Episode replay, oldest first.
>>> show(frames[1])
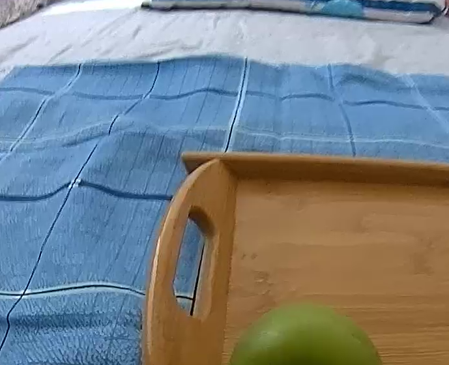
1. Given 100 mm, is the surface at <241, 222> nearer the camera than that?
no
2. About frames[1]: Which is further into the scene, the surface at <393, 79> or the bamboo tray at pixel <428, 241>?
the surface at <393, 79>
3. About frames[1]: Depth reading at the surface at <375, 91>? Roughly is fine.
553 mm
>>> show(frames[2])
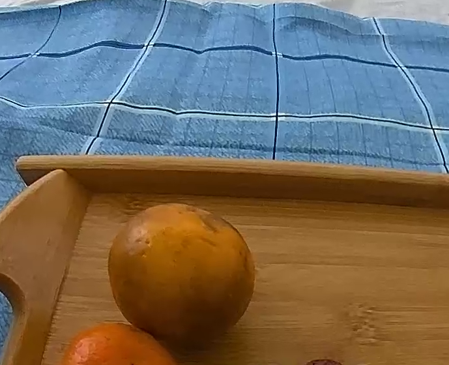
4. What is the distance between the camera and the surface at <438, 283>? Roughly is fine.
201 mm
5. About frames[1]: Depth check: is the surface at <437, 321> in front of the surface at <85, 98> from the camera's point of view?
yes
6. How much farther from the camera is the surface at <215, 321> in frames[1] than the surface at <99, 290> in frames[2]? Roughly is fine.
34 mm
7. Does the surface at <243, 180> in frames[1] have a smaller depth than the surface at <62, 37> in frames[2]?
yes
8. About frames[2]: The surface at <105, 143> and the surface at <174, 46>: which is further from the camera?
the surface at <174, 46>
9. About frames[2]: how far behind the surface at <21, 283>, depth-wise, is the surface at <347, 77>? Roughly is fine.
174 mm
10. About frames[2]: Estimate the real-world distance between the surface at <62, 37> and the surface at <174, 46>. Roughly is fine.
114 mm
